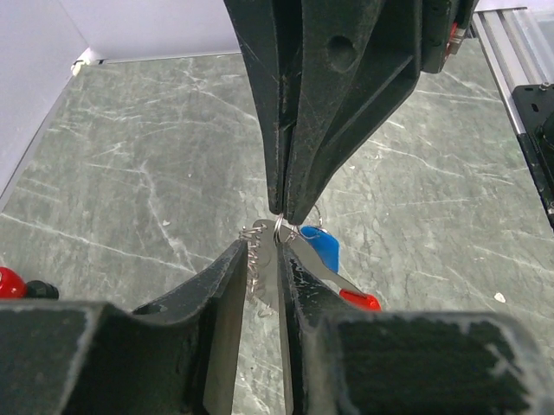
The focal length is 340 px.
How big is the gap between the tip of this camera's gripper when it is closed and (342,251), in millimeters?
248

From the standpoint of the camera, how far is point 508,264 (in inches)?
13.95

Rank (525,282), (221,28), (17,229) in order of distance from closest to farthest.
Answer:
(525,282) < (17,229) < (221,28)

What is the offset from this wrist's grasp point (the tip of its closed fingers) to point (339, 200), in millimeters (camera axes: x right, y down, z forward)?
(77, -31, 270)

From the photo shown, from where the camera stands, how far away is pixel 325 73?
0.094 metres

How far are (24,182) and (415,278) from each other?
1.820ft

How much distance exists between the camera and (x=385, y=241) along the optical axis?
38.4 centimetres

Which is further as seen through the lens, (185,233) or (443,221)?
(185,233)

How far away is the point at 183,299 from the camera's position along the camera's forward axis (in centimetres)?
8.4

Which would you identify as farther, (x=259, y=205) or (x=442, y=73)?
(x=442, y=73)

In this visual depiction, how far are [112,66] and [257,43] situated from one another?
64.5 cm

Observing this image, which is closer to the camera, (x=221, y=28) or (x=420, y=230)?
(x=420, y=230)

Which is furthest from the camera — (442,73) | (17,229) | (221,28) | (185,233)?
(221,28)

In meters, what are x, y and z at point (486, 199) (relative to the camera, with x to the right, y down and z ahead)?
(0.247, -0.012, 0.395)

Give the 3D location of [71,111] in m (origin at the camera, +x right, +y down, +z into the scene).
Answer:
(-0.349, -0.167, 0.572)

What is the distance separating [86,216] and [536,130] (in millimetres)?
595

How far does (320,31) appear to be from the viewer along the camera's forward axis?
8.5 centimetres

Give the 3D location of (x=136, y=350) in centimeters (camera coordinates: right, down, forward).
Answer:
(-1.7, 1.7, 4.0)

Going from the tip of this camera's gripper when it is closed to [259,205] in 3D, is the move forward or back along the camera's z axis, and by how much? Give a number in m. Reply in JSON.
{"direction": "forward", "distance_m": 0.281}

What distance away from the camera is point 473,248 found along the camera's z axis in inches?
14.48

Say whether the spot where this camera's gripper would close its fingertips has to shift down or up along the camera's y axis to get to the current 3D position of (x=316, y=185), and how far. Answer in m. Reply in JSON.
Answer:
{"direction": "up", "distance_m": 0.029}

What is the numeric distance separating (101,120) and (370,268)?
1.568 feet

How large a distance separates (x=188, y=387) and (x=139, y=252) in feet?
1.271

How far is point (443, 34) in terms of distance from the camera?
0.359 feet

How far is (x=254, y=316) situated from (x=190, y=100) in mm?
366

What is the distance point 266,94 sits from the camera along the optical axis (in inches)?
4.41

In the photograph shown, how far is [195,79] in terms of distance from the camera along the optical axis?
1.888 feet
